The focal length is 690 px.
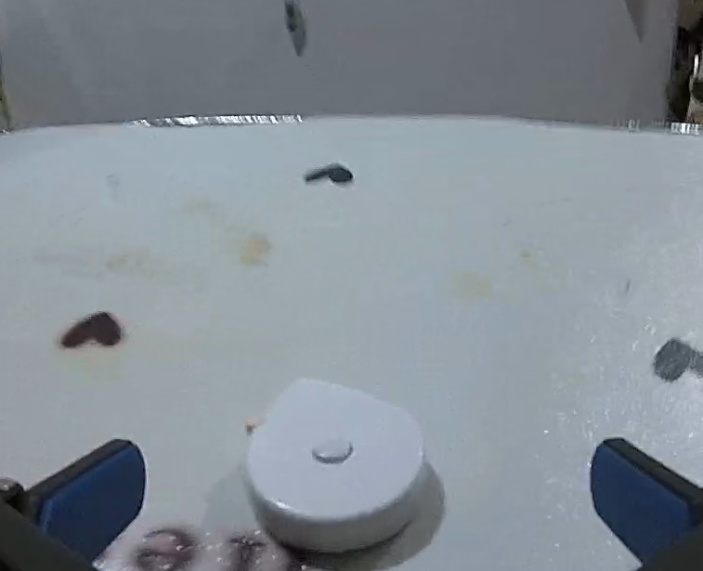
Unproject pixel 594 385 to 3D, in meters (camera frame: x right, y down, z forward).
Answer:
(0.083, 0.034, 0.224)

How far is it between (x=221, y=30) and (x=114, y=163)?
651mm

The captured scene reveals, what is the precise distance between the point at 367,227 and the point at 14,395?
17.6 centimetres

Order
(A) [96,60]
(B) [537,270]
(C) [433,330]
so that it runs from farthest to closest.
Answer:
1. (A) [96,60]
2. (B) [537,270]
3. (C) [433,330]

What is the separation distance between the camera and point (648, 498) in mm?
99

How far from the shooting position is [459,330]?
25.5 cm

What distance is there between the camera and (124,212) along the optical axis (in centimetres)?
35.6

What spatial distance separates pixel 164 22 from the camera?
0.991 m

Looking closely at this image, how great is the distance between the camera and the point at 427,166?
38.3 centimetres

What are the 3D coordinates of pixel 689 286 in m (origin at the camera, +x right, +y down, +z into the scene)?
(0.144, 0.001, 0.270)

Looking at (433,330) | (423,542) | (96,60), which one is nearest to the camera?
(423,542)

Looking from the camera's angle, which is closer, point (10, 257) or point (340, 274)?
point (340, 274)

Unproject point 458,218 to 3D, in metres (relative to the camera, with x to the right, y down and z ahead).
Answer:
(0.051, -0.032, 0.329)

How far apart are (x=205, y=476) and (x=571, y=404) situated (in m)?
0.119

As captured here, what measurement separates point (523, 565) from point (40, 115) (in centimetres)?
115.2

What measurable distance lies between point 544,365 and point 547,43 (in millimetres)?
818

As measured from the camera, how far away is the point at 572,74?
94.4cm

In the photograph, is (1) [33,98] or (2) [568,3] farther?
(1) [33,98]

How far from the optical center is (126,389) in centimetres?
23.6

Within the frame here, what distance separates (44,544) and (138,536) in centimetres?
11.8

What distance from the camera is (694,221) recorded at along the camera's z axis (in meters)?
0.315

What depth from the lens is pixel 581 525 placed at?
6.91 inches

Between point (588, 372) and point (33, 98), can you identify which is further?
point (33, 98)
